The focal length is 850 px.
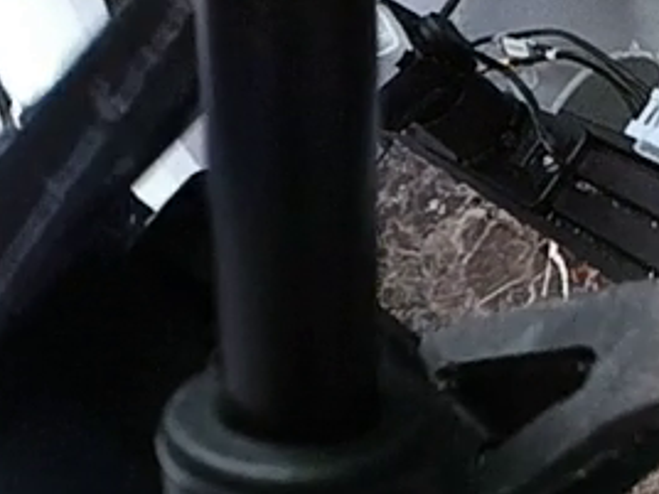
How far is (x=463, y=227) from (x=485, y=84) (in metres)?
0.110

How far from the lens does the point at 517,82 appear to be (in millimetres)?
606

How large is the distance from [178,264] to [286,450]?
0.284 feet

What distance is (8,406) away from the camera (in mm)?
107

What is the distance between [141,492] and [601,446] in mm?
64

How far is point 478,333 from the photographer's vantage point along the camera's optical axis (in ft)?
0.412

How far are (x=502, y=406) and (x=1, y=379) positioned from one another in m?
0.071

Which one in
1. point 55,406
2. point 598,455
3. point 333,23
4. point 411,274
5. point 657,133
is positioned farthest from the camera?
point 411,274

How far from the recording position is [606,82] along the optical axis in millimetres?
592

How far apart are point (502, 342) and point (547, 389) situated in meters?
0.012

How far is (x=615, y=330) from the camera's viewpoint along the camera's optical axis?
89 mm

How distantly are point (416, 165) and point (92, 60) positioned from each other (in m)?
0.670

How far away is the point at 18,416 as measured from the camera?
10.7cm

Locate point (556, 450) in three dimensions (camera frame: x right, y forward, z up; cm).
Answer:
(2.2, 7.8, -1.9)

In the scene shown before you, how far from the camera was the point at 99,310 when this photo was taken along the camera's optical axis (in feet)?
0.397

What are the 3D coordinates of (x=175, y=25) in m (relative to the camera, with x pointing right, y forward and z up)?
(-0.012, 0.068, 0.019)

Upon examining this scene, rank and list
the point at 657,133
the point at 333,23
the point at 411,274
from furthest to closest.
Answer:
the point at 411,274 > the point at 657,133 > the point at 333,23

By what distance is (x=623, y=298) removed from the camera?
0.306 feet

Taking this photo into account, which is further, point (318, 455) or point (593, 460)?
point (593, 460)

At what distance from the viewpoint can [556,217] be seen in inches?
22.25

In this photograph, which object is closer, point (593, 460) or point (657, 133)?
point (593, 460)

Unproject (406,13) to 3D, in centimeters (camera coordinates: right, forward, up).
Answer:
(5.3, 56.4, 16.0)
